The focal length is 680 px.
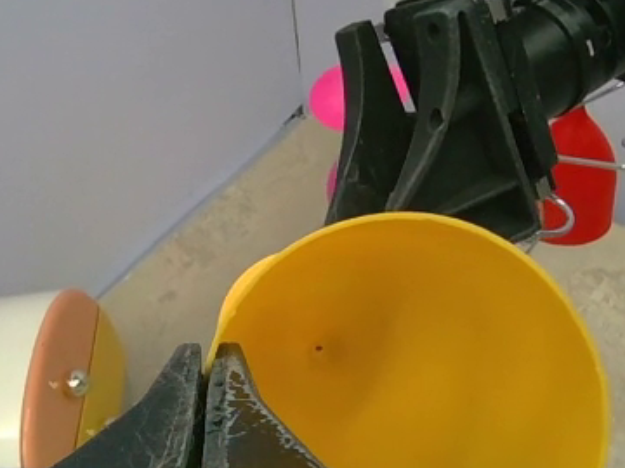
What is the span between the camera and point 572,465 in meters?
0.143

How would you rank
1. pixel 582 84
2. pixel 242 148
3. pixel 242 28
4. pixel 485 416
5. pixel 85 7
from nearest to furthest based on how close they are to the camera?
pixel 485 416 < pixel 582 84 < pixel 85 7 < pixel 242 28 < pixel 242 148

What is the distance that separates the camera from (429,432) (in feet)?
0.587

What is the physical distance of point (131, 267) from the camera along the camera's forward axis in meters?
0.876

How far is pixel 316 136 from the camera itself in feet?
3.458

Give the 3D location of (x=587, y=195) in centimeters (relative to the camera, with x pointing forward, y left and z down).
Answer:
(59.3, -23.1, -3.3)

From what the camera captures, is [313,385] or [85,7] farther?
[85,7]

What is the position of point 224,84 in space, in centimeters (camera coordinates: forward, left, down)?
(93.5, 12.3, -20.8)

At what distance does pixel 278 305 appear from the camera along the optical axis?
171mm

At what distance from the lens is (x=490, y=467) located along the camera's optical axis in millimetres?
163

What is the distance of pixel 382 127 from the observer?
321 millimetres

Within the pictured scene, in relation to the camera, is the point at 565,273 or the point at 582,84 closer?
the point at 582,84

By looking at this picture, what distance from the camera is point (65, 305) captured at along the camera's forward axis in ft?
1.735

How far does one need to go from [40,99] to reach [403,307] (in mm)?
616

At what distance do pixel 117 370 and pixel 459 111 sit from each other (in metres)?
0.449

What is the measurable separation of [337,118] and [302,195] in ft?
1.453

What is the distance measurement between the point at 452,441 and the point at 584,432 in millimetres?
40

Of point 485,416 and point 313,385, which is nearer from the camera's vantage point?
point 485,416

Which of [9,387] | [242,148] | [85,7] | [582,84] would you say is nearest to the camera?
[582,84]

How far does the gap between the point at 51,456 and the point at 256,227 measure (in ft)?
1.630

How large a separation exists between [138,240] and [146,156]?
116mm

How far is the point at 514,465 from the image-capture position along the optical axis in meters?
0.157

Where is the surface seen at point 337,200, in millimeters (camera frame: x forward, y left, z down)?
(316, -11, -16)
